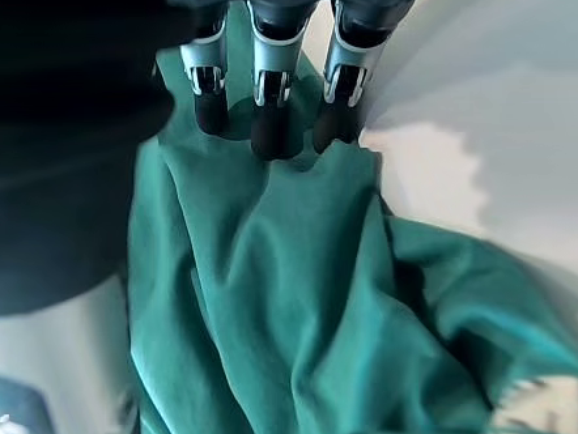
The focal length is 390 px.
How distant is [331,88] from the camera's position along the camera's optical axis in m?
0.142

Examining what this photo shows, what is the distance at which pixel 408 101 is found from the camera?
142 millimetres

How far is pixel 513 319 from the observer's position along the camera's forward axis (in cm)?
9.6

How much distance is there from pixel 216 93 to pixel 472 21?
0.292 ft

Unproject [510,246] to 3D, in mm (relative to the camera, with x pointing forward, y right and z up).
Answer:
(114, 58, -8)

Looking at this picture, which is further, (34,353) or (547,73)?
(547,73)

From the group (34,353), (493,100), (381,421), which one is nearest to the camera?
(34,353)

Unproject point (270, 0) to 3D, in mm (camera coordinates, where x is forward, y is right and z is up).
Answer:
(74, -4, 41)

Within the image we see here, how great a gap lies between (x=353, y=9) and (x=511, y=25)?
4.9 centimetres

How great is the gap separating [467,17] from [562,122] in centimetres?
4.7

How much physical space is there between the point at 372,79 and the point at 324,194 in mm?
51

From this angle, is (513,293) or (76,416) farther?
(513,293)

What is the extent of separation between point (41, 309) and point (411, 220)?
0.354 ft

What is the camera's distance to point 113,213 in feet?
0.189

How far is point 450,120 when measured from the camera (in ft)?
0.430

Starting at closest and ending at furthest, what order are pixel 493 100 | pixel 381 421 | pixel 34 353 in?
1. pixel 34 353
2. pixel 381 421
3. pixel 493 100

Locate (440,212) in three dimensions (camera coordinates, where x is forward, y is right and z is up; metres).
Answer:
(0.127, 0.045, 0.001)

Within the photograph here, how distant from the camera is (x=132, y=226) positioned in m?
0.162

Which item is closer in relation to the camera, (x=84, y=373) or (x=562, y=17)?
(x=84, y=373)

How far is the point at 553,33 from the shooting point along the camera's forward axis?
0.379ft

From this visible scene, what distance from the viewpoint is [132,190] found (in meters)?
0.060

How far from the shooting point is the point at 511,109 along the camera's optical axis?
120 mm

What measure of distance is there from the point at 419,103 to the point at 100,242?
0.383 feet
